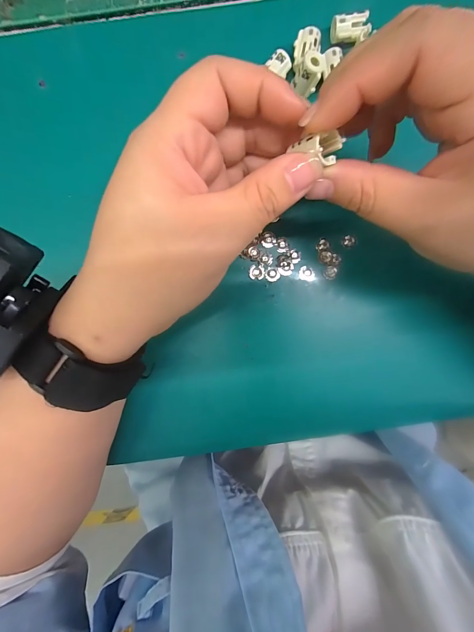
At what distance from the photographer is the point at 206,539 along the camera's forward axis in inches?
7.15

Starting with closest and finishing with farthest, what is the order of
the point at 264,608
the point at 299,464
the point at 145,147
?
the point at 145,147 → the point at 264,608 → the point at 299,464

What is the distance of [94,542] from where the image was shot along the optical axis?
341 millimetres

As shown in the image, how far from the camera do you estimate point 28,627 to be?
158 mm

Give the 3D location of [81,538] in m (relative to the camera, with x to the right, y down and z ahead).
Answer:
(-0.176, 0.251, 0.332)

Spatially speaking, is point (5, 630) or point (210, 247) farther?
point (5, 630)

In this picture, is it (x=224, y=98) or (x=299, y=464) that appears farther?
(x=299, y=464)

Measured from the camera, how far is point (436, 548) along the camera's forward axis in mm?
165

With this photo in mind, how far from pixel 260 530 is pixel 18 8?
0.379 metres

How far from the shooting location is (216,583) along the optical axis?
15.9 cm

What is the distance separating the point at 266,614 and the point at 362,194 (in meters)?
0.205

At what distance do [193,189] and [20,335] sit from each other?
85 millimetres

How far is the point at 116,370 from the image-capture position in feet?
0.444

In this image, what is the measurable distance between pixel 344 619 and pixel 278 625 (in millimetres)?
39

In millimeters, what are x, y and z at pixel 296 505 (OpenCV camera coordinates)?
(41, 132, 205)

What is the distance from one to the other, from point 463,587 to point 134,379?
0.650ft

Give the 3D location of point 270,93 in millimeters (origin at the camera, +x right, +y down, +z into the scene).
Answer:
(13, -86, 114)

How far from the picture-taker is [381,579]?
6.65 inches

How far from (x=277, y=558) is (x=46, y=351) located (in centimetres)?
16.5

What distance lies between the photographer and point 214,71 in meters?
0.108

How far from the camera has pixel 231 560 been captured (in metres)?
0.168

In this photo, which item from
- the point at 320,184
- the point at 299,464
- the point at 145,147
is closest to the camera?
the point at 145,147

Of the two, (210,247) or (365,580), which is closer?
(210,247)
